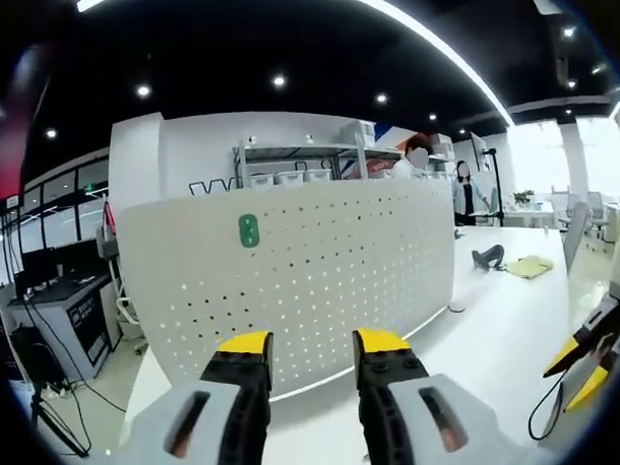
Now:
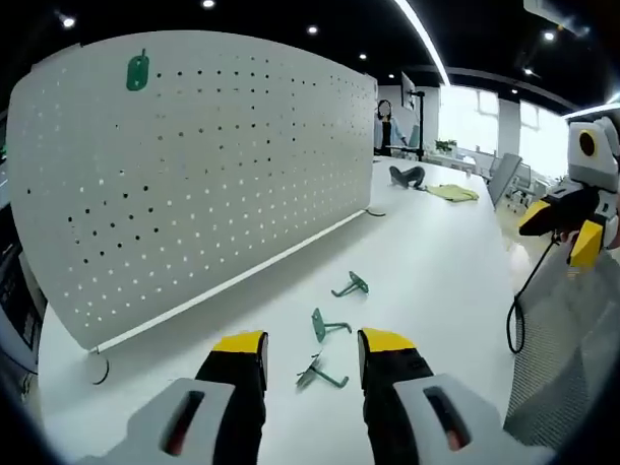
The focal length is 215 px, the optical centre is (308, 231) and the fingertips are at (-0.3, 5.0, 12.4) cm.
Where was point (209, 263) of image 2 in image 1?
[297, 363]
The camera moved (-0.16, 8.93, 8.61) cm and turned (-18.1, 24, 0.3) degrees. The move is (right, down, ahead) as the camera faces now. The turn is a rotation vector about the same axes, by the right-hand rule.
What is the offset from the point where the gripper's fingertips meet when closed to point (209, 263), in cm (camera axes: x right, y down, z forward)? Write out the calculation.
In image 1: (297, 363)
Lens distortion: too large to triangulate
Depth by eye ≈ 27.9 cm
Right of the camera ≈ -13.9 cm
Down from the camera ≈ 4.6 cm
From the fingertips = (right, down, depth) - fingertips = (-13.9, 4.6, 27.9) - (-0.3, 5.0, 12.4) = (-13.6, -0.4, 15.5) cm
Is that point where the fingertips would close? no
